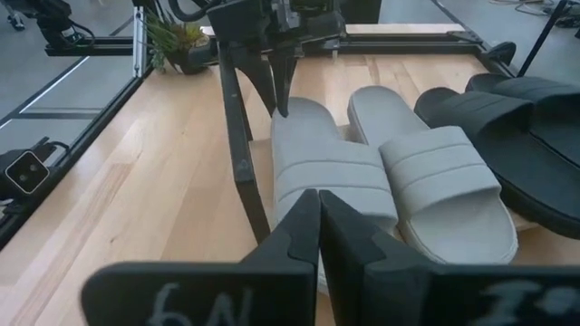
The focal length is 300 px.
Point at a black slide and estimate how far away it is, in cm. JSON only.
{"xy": [538, 176], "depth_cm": 28.3}
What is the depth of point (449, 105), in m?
0.34
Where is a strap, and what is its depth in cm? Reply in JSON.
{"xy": [438, 170], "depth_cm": 26.2}
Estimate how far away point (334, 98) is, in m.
0.53
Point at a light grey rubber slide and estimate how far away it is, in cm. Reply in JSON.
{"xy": [321, 162], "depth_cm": 26.1}
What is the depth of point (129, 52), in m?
0.70
